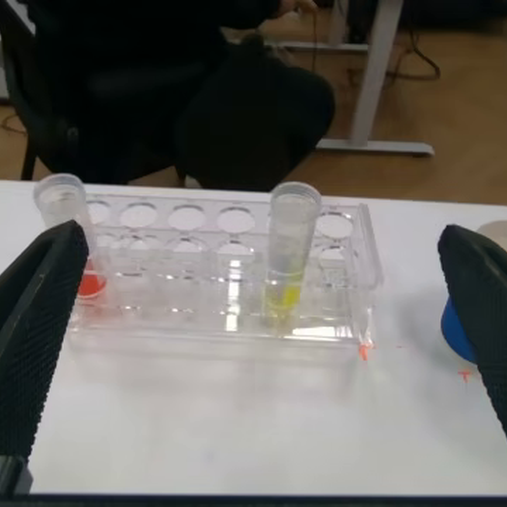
Ignore everything else; how wide is the tube?
A) 2.6 centimeters
B) 1.4 centimeters
C) 9.3 centimeters
D) 4.9 centimeters
Answer:
A
